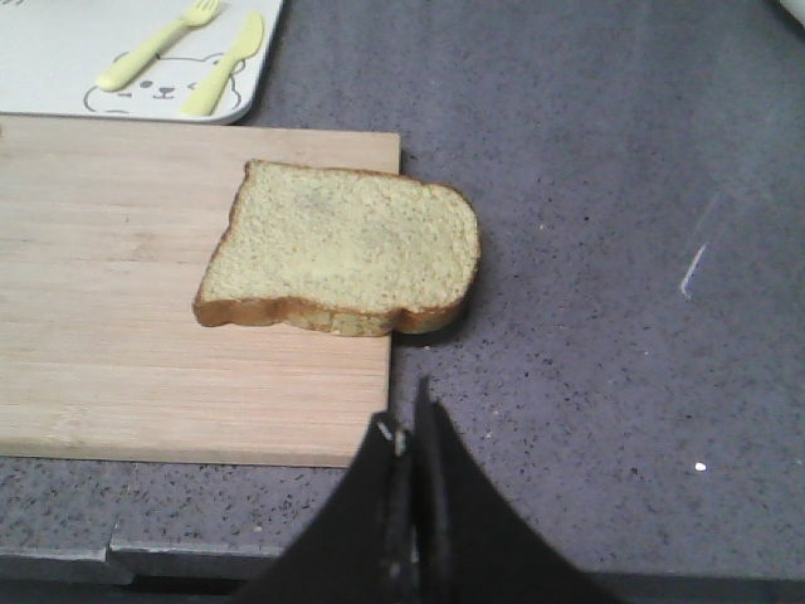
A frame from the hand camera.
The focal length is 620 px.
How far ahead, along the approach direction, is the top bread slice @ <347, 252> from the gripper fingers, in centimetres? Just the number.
22.3

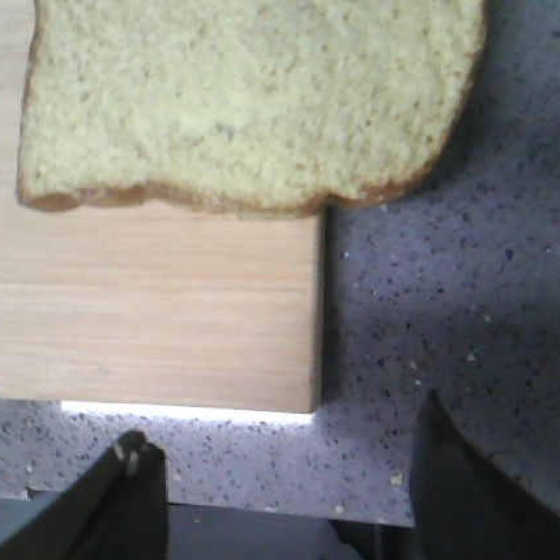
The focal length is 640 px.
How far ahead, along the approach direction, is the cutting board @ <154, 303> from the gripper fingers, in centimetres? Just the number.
11.0

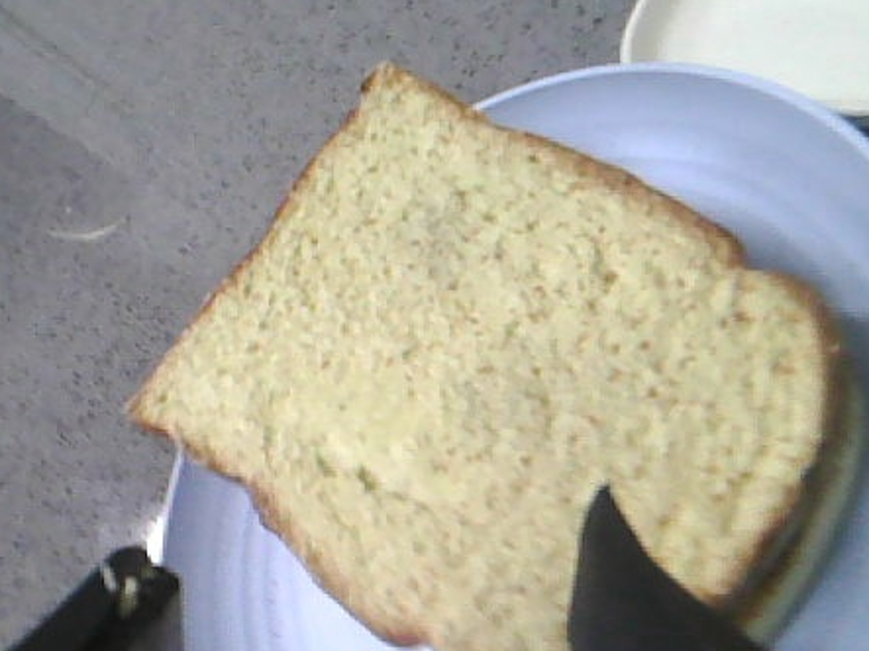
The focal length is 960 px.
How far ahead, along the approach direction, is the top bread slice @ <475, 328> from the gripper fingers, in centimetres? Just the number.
10.8

